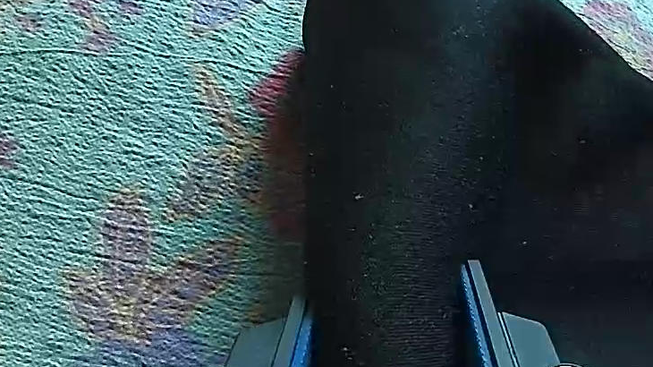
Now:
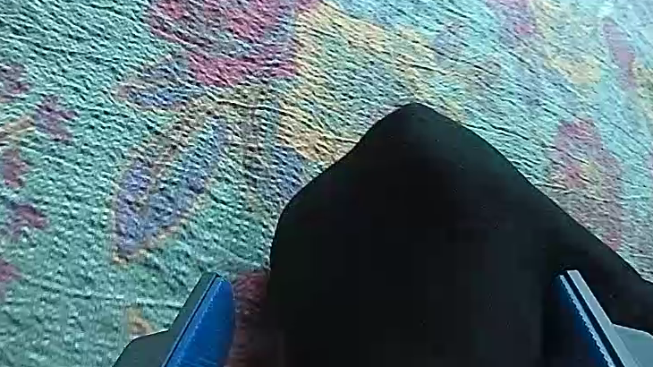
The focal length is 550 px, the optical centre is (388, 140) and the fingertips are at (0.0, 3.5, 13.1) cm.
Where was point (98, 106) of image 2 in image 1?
out of view
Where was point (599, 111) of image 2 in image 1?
[638, 1]
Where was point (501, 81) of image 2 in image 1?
out of view
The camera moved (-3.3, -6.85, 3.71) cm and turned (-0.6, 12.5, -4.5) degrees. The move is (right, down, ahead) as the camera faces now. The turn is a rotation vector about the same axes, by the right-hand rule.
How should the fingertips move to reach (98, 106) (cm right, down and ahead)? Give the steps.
In image 1: out of view, so can't triangulate
Estimated depth ≈ 12.3 cm
Right of the camera ≈ -7.2 cm
Down from the camera ≈ -0.8 cm
From the fingertips = (right, down, depth) - fingertips = (-7.2, -0.8, 12.3) - (0.0, 3.5, 13.1) = (-7.2, -4.3, -0.8) cm
Between the fingers? no
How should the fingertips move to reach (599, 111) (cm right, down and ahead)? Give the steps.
In image 1: (638, 1)
Lens distortion: too large to triangulate
Estimated depth ≈ 32.9 cm
Right of the camera ≈ 13.3 cm
Down from the camera ≈ -1.8 cm
From the fingertips = (right, down, depth) - fingertips = (13.3, -1.8, 32.9) - (0.0, 3.5, 13.1) = (13.3, -5.3, 19.8) cm
Between the fingers? no
